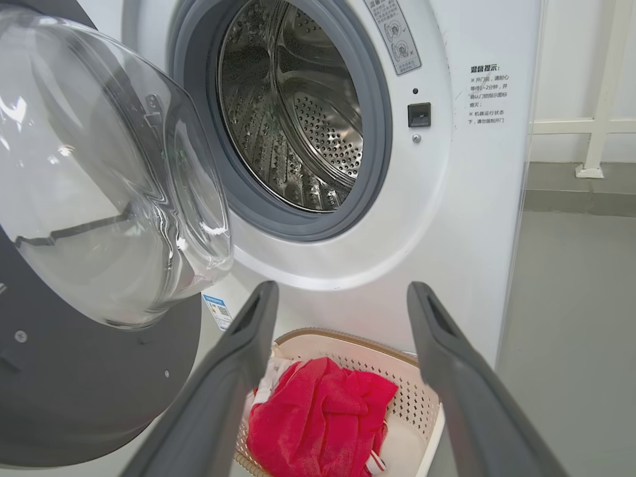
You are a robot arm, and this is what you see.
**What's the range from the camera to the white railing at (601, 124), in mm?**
About 962 mm.

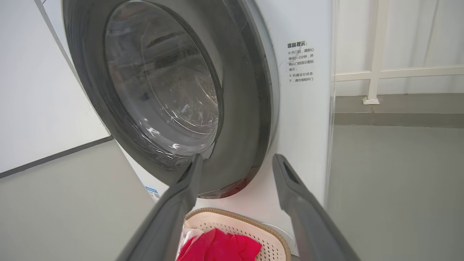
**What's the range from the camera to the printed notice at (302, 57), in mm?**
About 216 mm.

